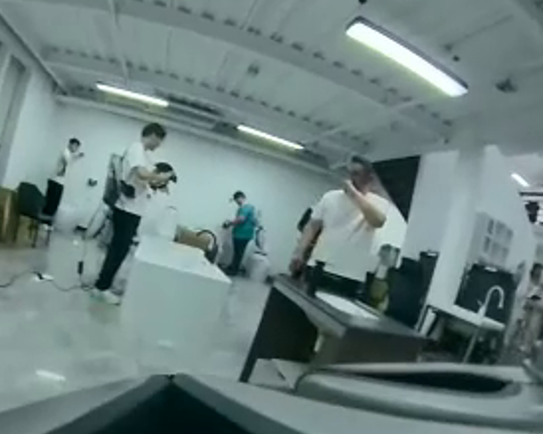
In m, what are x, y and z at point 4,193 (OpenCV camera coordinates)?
(-2.984, -0.307, 2.498)

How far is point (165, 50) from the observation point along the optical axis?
10.544 ft

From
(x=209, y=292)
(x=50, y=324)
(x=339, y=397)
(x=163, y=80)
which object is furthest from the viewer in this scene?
(x=163, y=80)

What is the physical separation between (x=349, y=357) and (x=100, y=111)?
4.998 metres

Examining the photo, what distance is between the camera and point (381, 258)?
17.418 ft

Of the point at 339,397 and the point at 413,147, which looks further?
the point at 413,147

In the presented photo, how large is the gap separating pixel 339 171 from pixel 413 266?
2673 millimetres

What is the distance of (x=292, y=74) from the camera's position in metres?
3.465

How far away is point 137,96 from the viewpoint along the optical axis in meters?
4.002

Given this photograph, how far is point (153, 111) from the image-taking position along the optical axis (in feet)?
14.399

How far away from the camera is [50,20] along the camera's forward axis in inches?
97.75

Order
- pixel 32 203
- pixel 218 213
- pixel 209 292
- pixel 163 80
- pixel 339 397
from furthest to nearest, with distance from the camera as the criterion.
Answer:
pixel 218 213 → pixel 163 80 → pixel 32 203 → pixel 209 292 → pixel 339 397

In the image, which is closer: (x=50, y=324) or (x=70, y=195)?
(x=50, y=324)

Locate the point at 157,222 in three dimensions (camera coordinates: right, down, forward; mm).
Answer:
(-1921, 101, 4868)

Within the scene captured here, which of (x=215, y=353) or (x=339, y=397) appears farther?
(x=215, y=353)

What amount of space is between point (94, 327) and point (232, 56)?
10.346 ft

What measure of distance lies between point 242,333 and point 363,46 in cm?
286.0

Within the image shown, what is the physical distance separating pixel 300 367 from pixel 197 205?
343.0 cm

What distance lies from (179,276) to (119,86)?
3.489 m

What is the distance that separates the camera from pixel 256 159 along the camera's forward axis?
16.453 ft

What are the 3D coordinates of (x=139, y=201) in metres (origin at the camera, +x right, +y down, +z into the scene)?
(-1.106, -0.142, 2.378)

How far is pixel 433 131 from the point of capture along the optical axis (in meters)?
3.569

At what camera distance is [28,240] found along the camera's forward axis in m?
2.986
